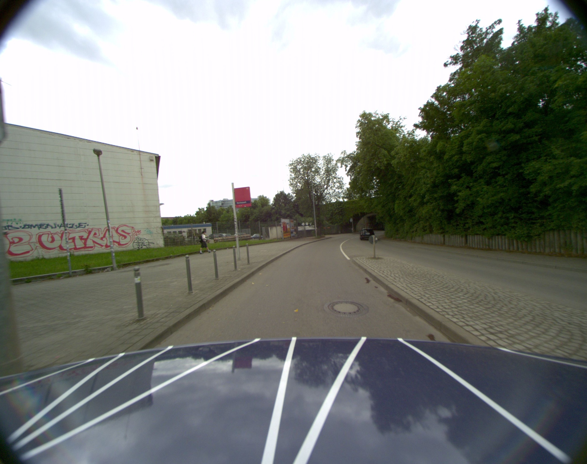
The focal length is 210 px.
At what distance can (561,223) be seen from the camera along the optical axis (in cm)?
837

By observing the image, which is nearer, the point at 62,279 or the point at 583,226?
the point at 583,226

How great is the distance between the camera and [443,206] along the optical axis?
13.4m

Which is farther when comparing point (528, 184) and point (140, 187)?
point (140, 187)

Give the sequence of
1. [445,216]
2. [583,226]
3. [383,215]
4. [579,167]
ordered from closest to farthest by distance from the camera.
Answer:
[579,167] → [583,226] → [445,216] → [383,215]

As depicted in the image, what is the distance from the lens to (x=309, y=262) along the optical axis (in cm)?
1051

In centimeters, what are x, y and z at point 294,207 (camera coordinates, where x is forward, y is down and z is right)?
(5285, -692, -16)

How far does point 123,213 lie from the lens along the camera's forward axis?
17496 mm

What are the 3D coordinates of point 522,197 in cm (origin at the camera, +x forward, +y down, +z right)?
(938, -166, 1037)

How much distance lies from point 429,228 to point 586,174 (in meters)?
10.3

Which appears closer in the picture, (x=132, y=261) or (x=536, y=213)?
(x=536, y=213)

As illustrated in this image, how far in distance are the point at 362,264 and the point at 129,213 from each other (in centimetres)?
1958

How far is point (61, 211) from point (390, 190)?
95.7 ft

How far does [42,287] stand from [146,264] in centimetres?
429

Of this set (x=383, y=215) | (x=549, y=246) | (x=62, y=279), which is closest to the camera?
(x=549, y=246)

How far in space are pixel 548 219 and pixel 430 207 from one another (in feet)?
19.5

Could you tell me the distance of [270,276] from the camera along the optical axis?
25.5 feet

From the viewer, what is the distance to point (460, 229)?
13.4 meters

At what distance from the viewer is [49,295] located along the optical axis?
699 cm

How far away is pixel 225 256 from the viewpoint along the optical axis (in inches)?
543

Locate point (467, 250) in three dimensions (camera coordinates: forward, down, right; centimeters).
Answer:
(1248, 95, 1050)

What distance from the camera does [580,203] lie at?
7.48 m

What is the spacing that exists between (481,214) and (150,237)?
957 inches
